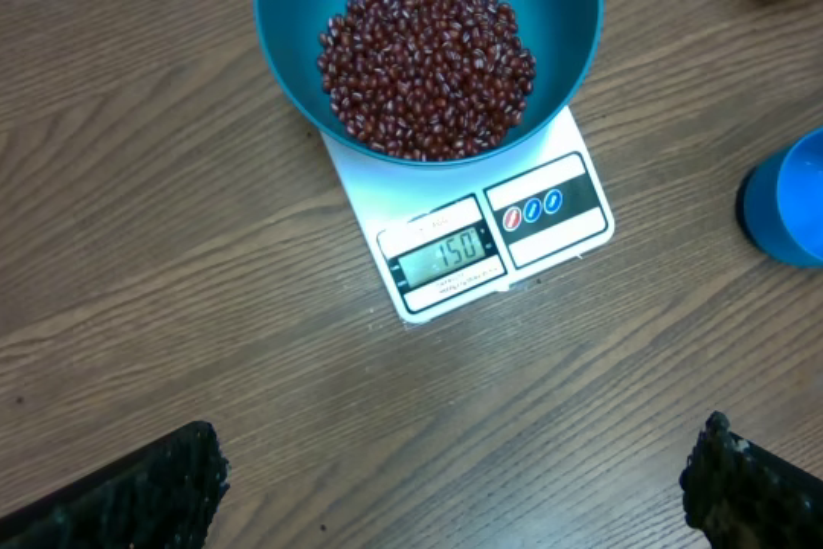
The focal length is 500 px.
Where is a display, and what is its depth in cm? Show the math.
Location: (454, 250)
Endpoints: (405, 273), (480, 240)
Size in the image = √((480 − 405)² + (273 − 240)²) = 82 px
Physical size ≈ 5.2 cm
Distance = focal length × physical size / size in the image = 500 × 5.2 / 82 = 31.7 cm
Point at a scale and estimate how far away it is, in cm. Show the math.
Location: (474, 223)
Endpoints: (365, 232), (585, 147)
Size in the image = √((585 − 365)² + (232 − 147)²) = 236 px
Physical size ≈ 15.2 cm
Distance = focal length × physical size / size in the image = 500 × 15.2 / 236 = 32.2 cm
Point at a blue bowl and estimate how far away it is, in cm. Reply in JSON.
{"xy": [560, 23], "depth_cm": 27.9}
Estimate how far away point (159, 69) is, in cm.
32.9
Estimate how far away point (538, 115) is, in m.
0.274
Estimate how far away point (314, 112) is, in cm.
24.6
